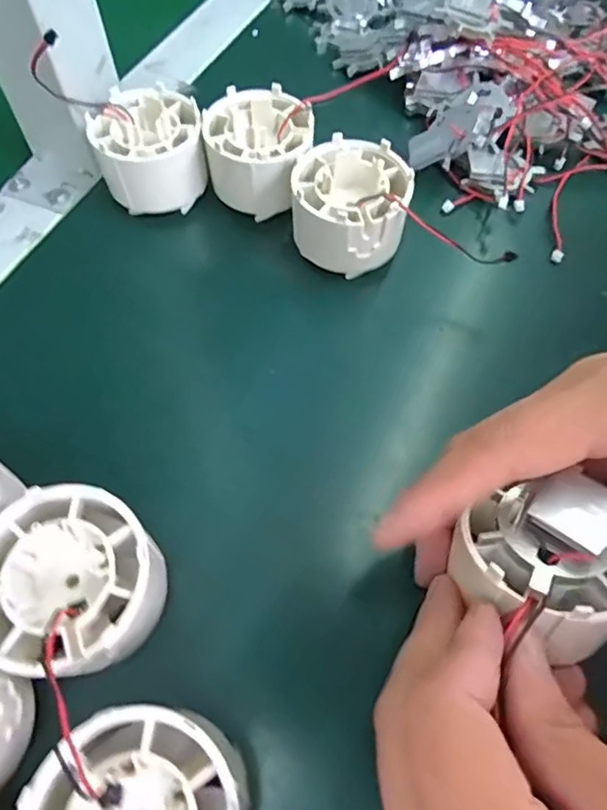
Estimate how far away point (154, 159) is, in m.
0.25
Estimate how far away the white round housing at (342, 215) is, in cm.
24.9
